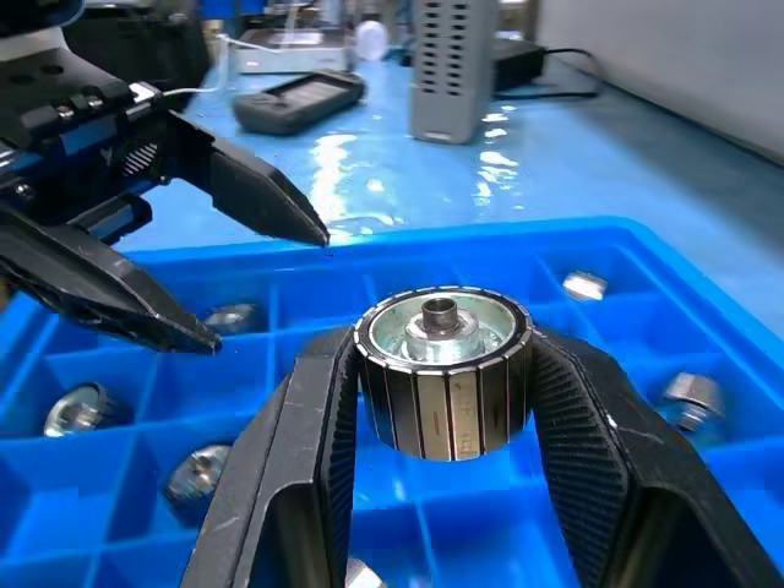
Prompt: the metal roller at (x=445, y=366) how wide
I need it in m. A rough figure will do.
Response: 0.03 m wide.

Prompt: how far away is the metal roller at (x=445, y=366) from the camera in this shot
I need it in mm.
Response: Around 81 mm.

